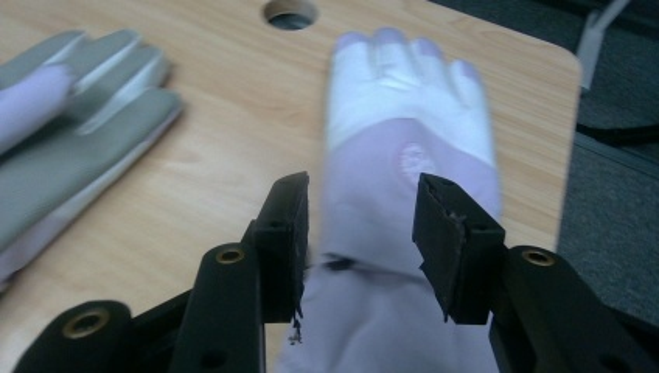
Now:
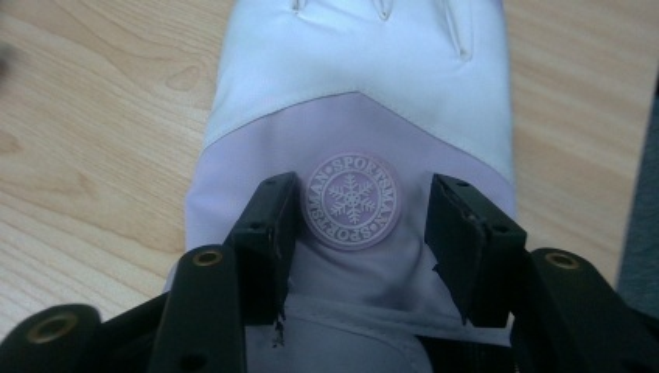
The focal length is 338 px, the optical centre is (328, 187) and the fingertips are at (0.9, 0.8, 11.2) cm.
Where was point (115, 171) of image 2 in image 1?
[259, 172]
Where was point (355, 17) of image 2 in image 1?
[409, 84]
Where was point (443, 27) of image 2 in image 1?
[453, 92]
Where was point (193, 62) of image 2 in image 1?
[298, 110]
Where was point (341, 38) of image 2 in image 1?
[403, 93]
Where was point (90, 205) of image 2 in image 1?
[247, 191]
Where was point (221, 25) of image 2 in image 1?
[311, 89]
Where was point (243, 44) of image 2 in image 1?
[348, 95]
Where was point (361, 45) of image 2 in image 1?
[414, 98]
